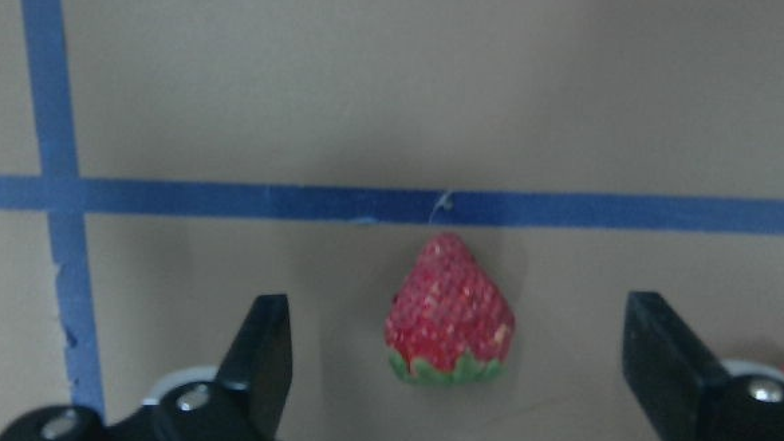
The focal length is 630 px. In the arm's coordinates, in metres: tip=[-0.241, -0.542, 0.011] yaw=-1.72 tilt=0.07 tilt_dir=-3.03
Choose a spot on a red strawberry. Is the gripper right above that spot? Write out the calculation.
Red strawberry: pixel (449, 323)
Going straight down, the gripper lands at: (456, 318)
Offset right in the picture ~ -0.003 m
Offset up in the picture ~ 0.007 m
Picture right, in the arm's axes = (cos(yaw), sin(yaw)) = (cos(-1.72), sin(-1.72)) = (-0.149, -0.989)
Picture up, in the arm's axes = (-sin(yaw), cos(yaw)) = (0.989, -0.149)
Move = offset right * picture right + offset up * picture up = -0.003 * (-0.149, -0.989) + 0.007 * (0.989, -0.149) = (0.007, 0.002) m
Goal = tip + move = (-0.241, -0.542) + (0.007, 0.002) = (-0.234, -0.540) m
Distance to move = sqrt(0.007**2 + 0.002**2) = 0.007 m
Lined up (within 0.02 m)? 0.007 < 0.02, so yes
